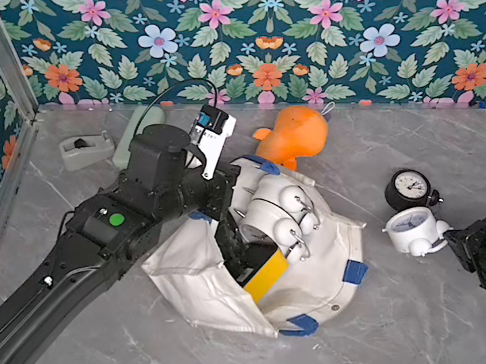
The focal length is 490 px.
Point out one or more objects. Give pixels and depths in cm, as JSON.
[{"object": "small white grey device", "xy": [74, 154], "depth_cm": 109.2}]
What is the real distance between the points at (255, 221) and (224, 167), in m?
0.255
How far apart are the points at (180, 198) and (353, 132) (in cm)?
68.7
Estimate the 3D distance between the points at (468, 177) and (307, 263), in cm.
44.7
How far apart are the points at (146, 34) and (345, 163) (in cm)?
53.4
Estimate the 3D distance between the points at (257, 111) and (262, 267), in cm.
48.3
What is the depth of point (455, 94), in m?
1.246
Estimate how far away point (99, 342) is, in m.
0.883
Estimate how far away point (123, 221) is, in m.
0.530
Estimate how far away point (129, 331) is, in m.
0.891
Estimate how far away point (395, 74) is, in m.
1.198
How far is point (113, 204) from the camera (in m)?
0.554
